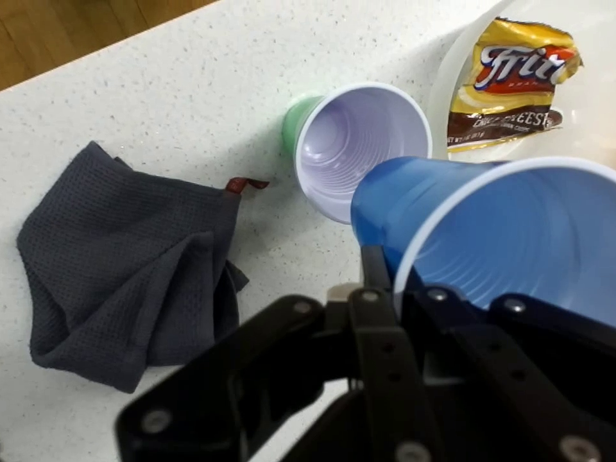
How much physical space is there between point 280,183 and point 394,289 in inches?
11.46

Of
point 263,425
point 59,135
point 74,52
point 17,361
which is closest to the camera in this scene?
point 263,425

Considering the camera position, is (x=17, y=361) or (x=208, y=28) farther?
(x=17, y=361)

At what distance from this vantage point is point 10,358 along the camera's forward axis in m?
0.411

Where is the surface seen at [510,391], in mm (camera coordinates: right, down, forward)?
(36, 29, 85)

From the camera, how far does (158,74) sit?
365mm

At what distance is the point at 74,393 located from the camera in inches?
17.21

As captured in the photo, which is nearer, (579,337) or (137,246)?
(579,337)

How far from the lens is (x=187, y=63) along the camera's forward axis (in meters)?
0.368

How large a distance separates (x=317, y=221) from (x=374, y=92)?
6.39 inches

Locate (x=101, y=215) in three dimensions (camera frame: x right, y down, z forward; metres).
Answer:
(-0.161, -0.012, 0.362)

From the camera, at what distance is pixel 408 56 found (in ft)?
1.357

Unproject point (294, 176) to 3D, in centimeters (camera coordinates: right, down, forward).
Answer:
(-1.3, -4.9, 42.2)

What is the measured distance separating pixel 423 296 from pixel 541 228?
9.6cm

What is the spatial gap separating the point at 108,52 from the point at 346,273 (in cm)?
28.4

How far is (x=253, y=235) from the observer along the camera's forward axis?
0.430 metres

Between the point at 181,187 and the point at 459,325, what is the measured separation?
1.036ft

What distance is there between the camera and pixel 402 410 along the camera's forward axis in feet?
0.259

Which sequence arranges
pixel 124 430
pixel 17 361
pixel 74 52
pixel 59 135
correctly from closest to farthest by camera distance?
pixel 124 430, pixel 59 135, pixel 17 361, pixel 74 52

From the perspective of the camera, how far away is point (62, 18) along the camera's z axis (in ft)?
3.623

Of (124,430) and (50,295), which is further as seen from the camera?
(50,295)

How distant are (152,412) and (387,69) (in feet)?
1.256

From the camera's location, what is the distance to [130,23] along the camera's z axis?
1152 mm
